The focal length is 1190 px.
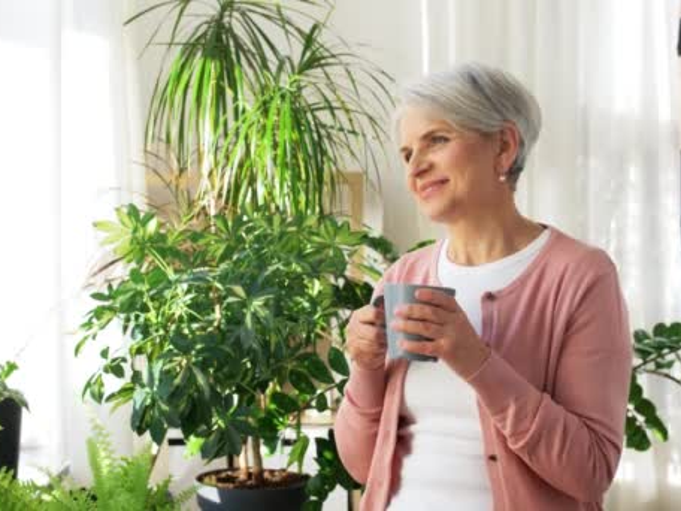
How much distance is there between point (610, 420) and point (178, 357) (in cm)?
110

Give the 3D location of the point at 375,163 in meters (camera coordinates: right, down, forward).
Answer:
(0.10, -0.26, 3.36)

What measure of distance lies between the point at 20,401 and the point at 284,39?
1.53 meters

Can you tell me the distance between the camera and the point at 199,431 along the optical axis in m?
2.40

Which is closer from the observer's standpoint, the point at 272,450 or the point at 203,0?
the point at 272,450

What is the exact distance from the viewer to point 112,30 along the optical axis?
2.95 metres

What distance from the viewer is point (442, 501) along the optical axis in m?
1.57

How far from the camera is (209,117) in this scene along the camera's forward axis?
290 centimetres

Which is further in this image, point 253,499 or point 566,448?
point 253,499

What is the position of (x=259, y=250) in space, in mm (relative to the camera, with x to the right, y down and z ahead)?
(-169, -11, 2467)

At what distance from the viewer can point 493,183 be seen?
1.60 m

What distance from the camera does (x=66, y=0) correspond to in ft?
9.47

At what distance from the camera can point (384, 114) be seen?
140 inches

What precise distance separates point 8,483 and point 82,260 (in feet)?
7.08

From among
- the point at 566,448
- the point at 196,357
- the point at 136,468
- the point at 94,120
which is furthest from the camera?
the point at 94,120

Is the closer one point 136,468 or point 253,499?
point 136,468

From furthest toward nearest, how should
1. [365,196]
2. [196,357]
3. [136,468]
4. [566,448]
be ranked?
[365,196]
[196,357]
[566,448]
[136,468]

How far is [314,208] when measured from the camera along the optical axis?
280 cm

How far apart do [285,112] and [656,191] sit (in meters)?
1.39

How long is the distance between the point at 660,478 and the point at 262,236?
5.67ft

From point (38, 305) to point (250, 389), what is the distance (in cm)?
70

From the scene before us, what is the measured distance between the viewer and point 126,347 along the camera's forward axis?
2.79 m

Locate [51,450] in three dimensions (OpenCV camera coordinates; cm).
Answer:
(-72, 48, 293)
